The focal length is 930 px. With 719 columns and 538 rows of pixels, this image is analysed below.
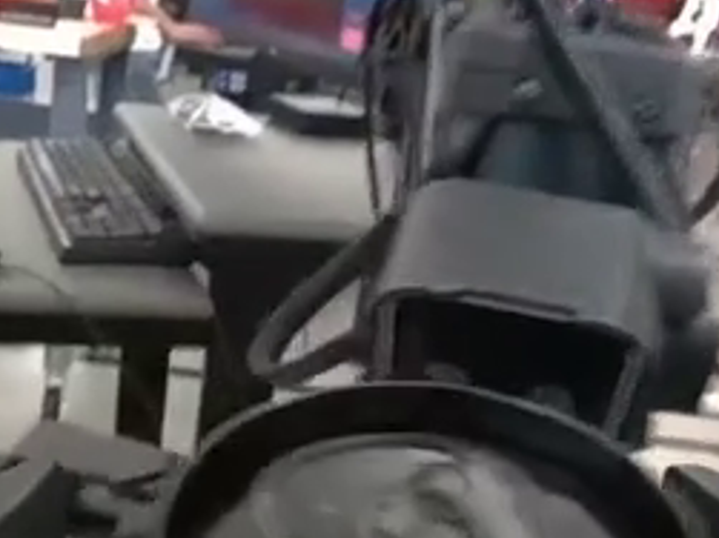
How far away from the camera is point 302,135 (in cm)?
121.4

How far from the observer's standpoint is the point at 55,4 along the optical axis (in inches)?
80.11

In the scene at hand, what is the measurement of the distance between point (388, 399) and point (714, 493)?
0.041 m

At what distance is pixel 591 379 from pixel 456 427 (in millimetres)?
57

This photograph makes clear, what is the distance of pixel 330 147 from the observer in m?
1.179

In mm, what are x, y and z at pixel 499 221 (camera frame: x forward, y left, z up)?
(188, -27, 9)

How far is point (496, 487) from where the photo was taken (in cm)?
11.4

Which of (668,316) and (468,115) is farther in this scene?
(468,115)

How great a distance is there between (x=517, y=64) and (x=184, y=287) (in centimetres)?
65.9

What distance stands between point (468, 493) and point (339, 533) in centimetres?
1.7

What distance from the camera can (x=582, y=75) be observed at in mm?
221

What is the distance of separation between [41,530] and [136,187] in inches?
37.56

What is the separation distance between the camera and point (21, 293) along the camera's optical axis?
76.9 centimetres

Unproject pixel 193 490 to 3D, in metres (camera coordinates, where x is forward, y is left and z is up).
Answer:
(0.106, 0.020, -0.026)

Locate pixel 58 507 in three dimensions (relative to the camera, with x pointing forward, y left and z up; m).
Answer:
(0.100, 0.034, -0.027)

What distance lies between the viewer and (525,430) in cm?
11.9

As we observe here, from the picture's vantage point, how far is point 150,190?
3.343 ft

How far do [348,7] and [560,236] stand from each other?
0.782 meters

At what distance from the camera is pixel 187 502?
106 millimetres
